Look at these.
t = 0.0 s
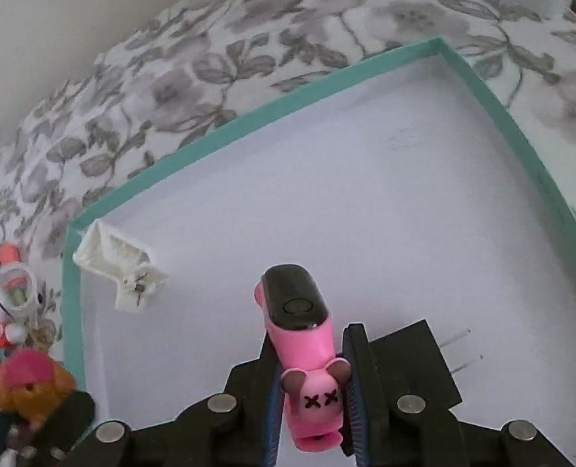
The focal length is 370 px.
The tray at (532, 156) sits 13.7 centimetres from the camera.
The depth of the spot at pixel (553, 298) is 13.4 centimetres.
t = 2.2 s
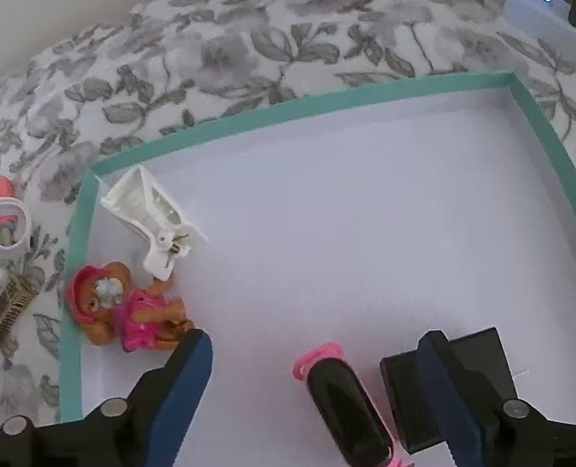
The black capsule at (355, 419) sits 11.8 centimetres from the camera.
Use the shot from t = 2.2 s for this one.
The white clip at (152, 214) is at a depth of 17.3 centimetres.
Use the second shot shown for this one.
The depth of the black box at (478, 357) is 12.7 centimetres.
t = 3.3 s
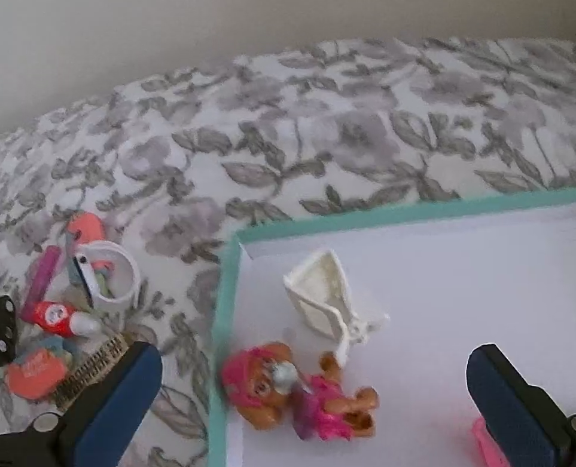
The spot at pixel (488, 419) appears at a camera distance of 8.2 centimetres.
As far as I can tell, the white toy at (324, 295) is 17.6 centimetres from the camera.
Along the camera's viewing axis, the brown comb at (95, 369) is 21.5 centimetres out.
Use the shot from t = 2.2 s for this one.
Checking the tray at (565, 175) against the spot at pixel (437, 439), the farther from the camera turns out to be the tray at (565, 175).
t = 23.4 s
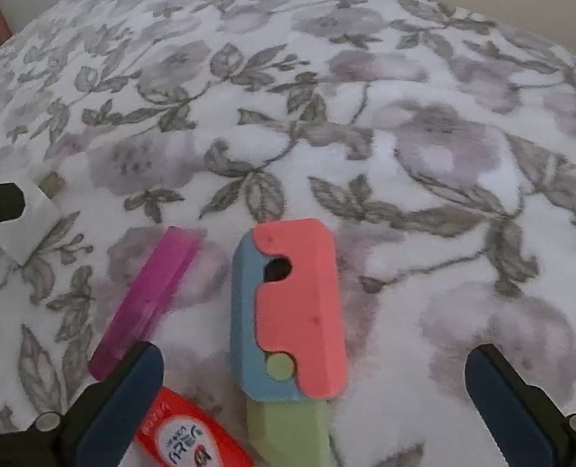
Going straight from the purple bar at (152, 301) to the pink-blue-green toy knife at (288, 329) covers 6.5 centimetres.
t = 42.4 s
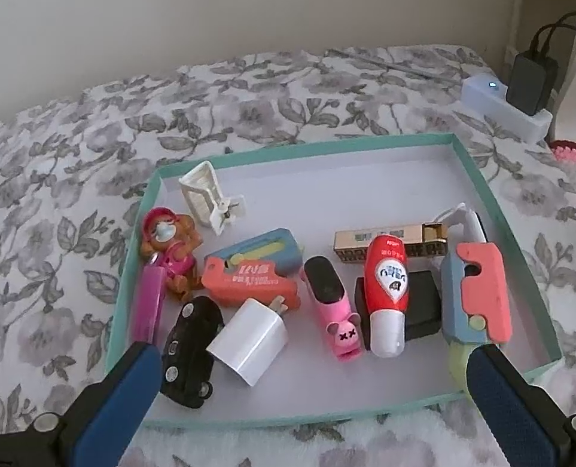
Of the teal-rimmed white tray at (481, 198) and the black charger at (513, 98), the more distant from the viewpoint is the black charger.
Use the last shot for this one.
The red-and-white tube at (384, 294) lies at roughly 19.6 centimetres from the camera.
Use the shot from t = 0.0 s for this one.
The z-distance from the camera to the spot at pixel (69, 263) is 23.7 centimetres.
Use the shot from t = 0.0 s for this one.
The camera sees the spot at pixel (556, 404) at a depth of 11.6 centimetres.
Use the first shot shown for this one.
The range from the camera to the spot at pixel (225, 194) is 22.7 centimetres.
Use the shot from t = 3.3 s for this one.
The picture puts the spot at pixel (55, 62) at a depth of 49.3 centimetres.
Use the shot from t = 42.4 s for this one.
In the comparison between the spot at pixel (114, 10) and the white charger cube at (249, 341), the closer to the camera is the white charger cube at (249, 341).
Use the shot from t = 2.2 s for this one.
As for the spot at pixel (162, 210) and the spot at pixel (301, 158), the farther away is the spot at pixel (301, 158).
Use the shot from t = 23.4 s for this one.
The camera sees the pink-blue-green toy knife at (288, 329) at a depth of 12.6 centimetres.
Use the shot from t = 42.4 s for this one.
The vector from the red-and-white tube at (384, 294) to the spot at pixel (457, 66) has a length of 43.5 centimetres.
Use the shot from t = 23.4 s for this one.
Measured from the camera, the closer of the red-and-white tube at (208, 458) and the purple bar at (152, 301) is the red-and-white tube.
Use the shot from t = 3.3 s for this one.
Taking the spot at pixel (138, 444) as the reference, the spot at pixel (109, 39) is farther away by 26.9 centimetres.
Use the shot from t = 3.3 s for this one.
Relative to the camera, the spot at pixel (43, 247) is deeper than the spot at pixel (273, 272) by 8.5 centimetres.
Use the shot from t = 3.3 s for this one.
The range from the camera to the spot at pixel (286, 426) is 18.3 centimetres.
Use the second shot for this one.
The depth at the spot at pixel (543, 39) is 22.5 centimetres.
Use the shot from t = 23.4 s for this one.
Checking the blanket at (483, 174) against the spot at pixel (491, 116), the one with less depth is the blanket at (483, 174).
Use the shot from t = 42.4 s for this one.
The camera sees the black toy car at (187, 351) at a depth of 21.4 centimetres.
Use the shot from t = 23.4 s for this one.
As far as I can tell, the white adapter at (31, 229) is 17.6 centimetres from the camera.
